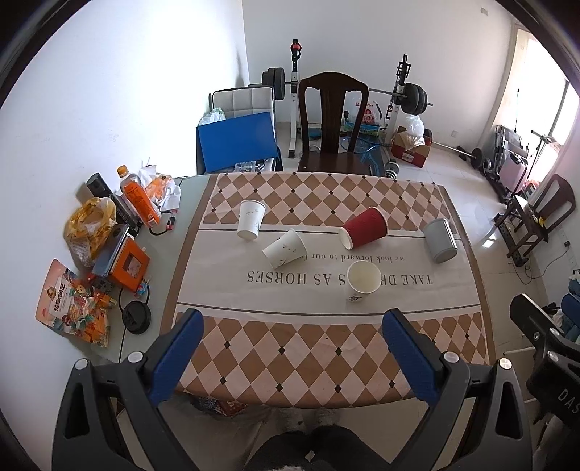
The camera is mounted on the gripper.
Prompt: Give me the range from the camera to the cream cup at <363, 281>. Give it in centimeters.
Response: 44.2

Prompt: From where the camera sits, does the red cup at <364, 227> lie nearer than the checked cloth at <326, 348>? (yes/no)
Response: no

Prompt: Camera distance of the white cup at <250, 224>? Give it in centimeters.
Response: 56.0

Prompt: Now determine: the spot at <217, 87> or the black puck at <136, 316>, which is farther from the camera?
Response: spot at <217, 87>

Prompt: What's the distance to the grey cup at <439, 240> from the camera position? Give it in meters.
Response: 0.512

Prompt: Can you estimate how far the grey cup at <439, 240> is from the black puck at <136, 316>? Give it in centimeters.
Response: 82.7

